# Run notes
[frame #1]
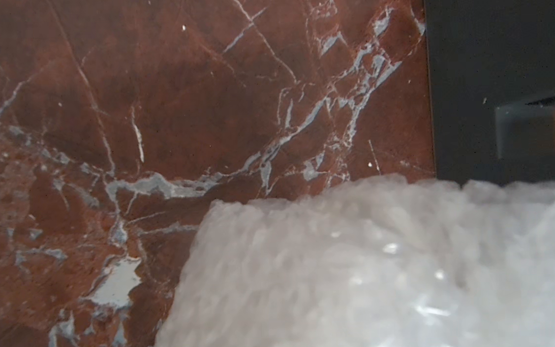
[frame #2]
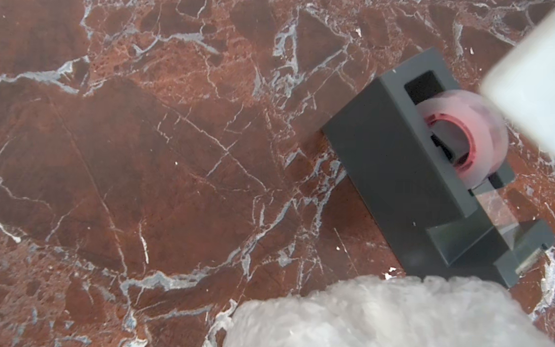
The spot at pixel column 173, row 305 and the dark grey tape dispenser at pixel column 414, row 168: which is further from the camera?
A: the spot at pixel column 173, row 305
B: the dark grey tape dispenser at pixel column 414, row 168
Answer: B
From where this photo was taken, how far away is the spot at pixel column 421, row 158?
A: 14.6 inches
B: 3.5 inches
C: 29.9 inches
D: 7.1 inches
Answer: D
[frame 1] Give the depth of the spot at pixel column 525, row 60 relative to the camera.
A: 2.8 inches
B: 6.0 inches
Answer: B
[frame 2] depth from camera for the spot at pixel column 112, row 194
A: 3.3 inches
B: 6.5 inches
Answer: B
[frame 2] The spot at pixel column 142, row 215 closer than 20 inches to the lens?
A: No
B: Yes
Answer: B
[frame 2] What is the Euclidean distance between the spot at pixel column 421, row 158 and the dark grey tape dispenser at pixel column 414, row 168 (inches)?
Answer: 0.3 inches.
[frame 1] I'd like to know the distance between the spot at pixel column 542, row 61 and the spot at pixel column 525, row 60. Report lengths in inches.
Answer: 0.2 inches.
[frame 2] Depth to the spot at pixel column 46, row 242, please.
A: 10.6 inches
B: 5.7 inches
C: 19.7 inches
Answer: B
